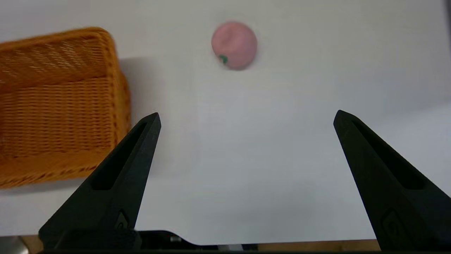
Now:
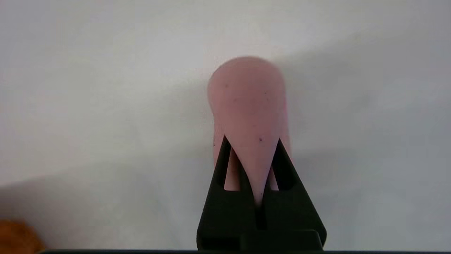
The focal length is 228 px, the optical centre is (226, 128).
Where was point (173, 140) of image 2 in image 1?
[193, 61]
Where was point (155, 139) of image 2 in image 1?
[185, 59]
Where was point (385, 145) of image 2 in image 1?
[299, 78]
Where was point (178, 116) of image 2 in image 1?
[199, 49]
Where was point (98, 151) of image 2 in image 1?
[155, 60]
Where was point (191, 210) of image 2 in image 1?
[194, 98]
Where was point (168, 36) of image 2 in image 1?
[202, 14]
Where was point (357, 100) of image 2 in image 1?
[286, 54]
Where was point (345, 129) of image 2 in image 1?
[279, 67]
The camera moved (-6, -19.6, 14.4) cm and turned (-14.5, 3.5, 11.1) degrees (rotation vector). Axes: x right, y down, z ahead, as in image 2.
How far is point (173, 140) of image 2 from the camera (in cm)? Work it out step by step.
In image 1: (193, 61)
Lens distortion: small
With the camera's turn undone = (193, 61) rotated by (14.5, -3.5, -11.1) degrees = (154, 1)
Disparity in y = 1 - 140 = -139 px
Pixels from centre = 1 - 128 = -127 px
Depth = (focal length * move down - pixels from centre * move ahead) / disparity = (228 * (-19.6) - (-127) * 14.4) / (-139) = (-4468.8 - (-1828.8)) / (-139) = -2640 / (-139) = 19.0 cm
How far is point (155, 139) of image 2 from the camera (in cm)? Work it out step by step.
In image 1: (185, 59)
Lens distortion: small
With the camera's turn undone = (185, 59) rotated by (14.5, -3.5, -11.1) degrees = (144, 0)
Disparity in y = 0 - 139 = -139 px
Pixels from centre = 0 - 128 = -128 px
Depth = (focal length * move down - pixels from centre * move ahead) / disparity = (228 * (-19.6) - (-128) * 14.4) / (-139) = (-4468.8 - (-1843.2)) / (-139) = -2625.6 / (-139) = 18.9 cm
